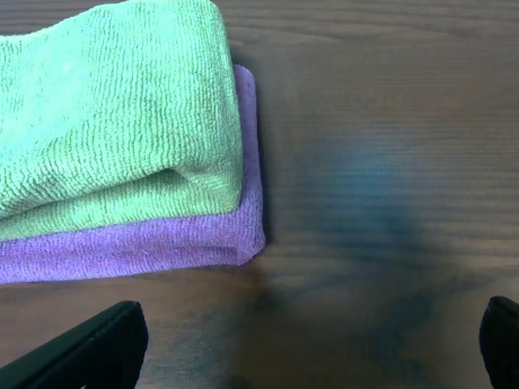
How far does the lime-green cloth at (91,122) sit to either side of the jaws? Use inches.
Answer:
3 in to the left
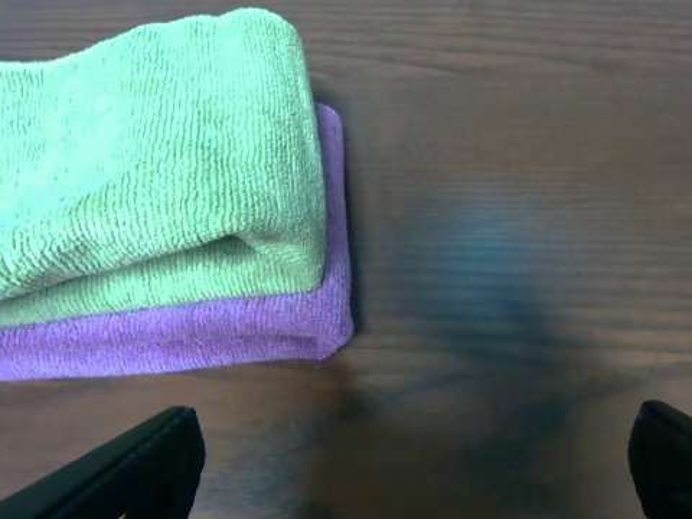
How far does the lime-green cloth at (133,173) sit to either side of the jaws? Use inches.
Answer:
3 in to the left
